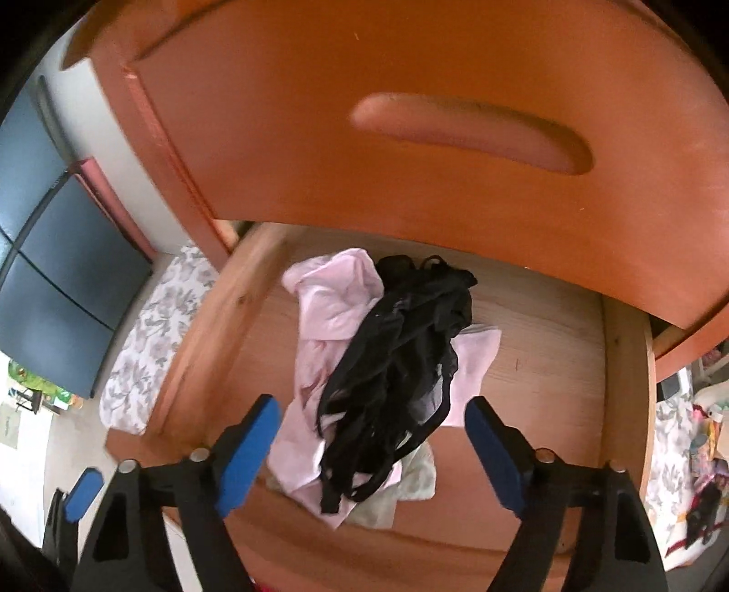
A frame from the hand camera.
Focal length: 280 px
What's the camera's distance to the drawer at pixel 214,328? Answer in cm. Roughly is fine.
20 centimeters

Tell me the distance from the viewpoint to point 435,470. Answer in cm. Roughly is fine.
18 centimeters

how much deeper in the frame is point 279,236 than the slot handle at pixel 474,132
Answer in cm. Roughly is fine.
17 centimeters

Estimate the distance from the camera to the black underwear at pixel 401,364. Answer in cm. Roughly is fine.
15 centimeters

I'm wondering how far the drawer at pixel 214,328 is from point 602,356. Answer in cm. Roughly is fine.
35 centimeters

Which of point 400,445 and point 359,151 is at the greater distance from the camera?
point 400,445

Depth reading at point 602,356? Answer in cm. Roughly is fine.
20 centimeters

